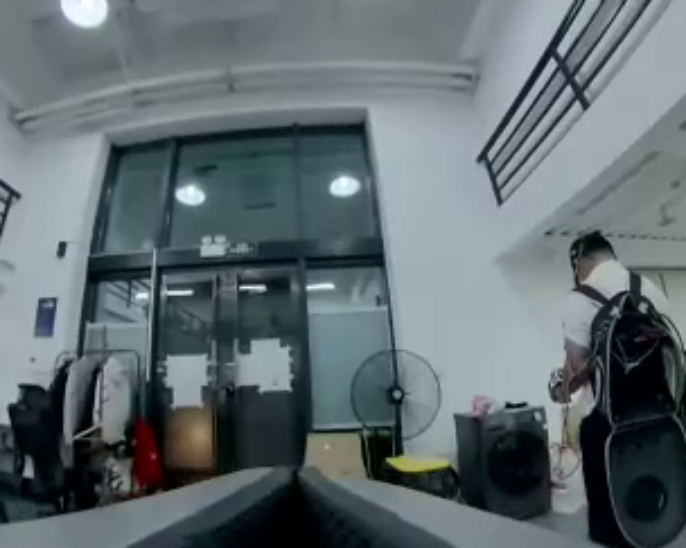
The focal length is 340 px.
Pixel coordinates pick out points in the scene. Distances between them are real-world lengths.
spatial distance the spot at pixel <25, 217> to the spot at pixel <262, 37> ... 4.04 metres
closest to lens, the spot at pixel <177, 16> or the spot at pixel <262, 37> ... the spot at pixel <177, 16>
distance camera to the spot at pixel <271, 100> ... 4.31 metres
the spot at pixel <181, 274> observed depth ... 3.74 metres
the spot at pixel <292, 301> camera distance ... 3.74 metres
viewer distance to the spot at pixel <328, 357> ... 3.59 metres
the spot at pixel <25, 217> z distance from camera ... 3.47 metres
